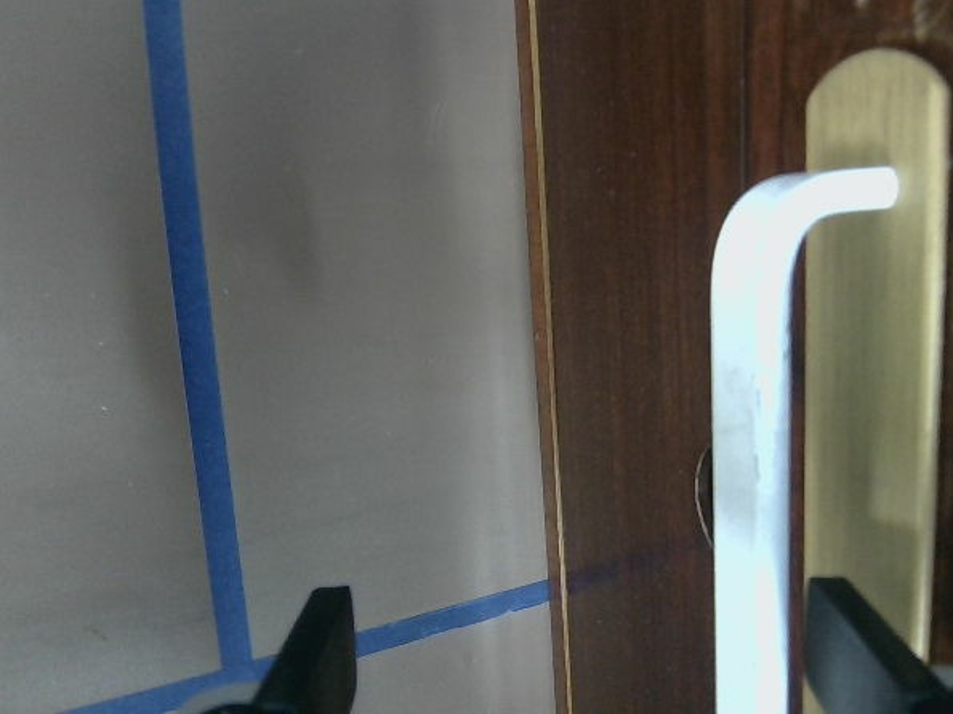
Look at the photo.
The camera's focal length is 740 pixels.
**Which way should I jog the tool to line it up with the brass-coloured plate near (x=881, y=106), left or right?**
That's right.

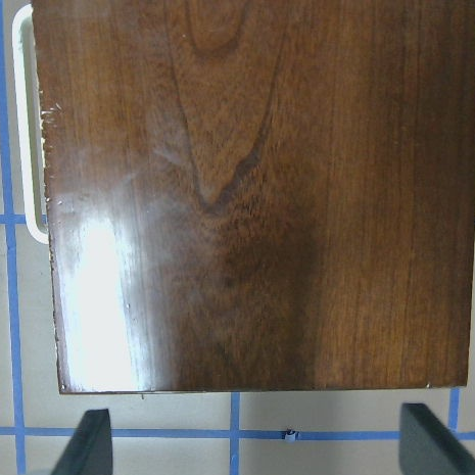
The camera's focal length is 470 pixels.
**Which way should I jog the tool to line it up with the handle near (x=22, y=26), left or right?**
That's left.

